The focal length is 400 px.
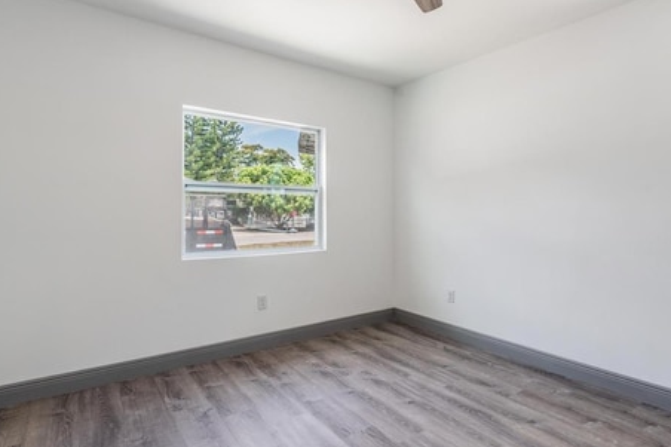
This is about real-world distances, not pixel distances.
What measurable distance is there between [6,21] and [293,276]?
2.75 meters

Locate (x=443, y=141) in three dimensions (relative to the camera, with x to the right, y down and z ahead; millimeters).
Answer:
(1117, -836, 3966)

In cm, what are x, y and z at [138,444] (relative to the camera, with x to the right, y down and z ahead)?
(-103, 118, 227)

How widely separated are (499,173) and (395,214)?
143 cm

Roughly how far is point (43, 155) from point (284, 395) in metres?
2.28

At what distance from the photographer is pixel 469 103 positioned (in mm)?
3673

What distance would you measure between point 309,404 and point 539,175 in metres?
2.45

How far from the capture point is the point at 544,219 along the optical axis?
10.1 feet

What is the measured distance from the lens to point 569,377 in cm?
288

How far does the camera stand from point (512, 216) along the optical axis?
3320 millimetres

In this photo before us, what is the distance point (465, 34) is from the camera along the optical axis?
10.3 ft

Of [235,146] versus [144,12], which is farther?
[235,146]

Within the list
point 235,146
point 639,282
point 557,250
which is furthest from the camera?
point 235,146

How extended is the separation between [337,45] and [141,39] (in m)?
1.52

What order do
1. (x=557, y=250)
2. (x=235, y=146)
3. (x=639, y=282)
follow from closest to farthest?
(x=639, y=282), (x=557, y=250), (x=235, y=146)

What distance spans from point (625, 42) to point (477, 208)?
5.54 ft

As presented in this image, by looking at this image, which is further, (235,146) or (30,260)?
(235,146)

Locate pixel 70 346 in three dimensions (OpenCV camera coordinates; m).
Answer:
(-1.80, 0.84, 2.96)

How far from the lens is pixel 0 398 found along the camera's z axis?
2.76m

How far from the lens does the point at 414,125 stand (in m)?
4.30

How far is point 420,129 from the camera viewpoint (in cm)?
422

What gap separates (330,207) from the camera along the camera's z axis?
416 cm
